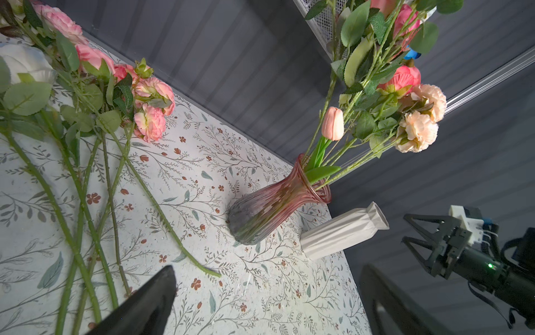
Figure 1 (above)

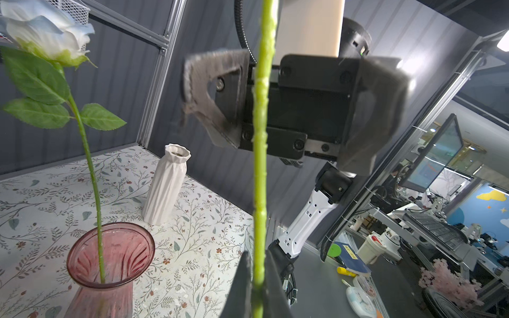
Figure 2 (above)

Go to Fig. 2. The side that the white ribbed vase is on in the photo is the left.
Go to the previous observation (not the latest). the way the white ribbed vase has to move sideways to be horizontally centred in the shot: left.
